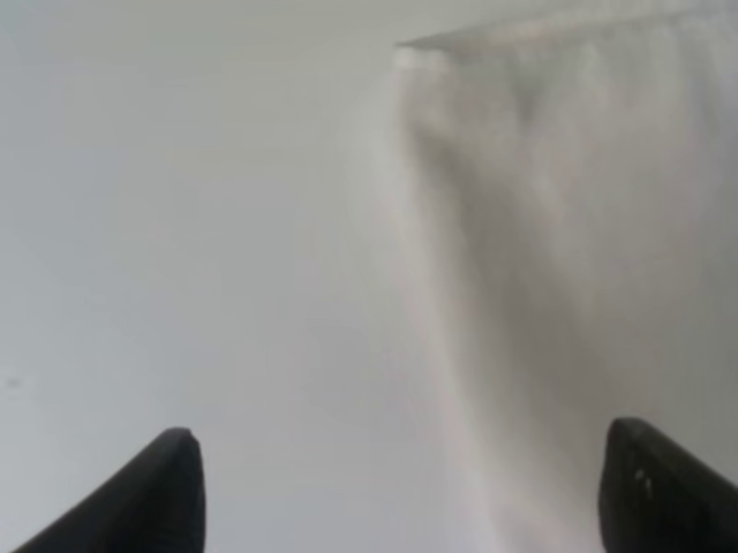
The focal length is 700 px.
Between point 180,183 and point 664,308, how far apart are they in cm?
15.8

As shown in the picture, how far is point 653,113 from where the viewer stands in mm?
221

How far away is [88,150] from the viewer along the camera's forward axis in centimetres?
22.3

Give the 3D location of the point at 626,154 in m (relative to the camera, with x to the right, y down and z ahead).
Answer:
(0.081, -0.037, 0.222)

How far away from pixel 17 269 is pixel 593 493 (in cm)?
18.8

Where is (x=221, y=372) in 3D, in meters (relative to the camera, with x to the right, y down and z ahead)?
(-0.045, 0.031, 0.217)

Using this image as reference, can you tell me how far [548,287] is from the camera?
221 millimetres

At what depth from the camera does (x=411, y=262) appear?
22.0 centimetres

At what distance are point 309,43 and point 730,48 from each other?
132 millimetres

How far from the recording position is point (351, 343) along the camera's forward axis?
0.219 m

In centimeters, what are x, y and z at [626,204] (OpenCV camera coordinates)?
(8.2, -2.2, 22.2)

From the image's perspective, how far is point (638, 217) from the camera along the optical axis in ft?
0.730

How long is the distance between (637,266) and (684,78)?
60mm

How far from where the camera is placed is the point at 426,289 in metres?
0.219

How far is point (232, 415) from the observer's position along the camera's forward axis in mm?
215

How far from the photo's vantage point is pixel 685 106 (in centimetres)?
22.0

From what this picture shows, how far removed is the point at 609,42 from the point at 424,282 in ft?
0.315

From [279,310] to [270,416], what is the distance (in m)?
0.033
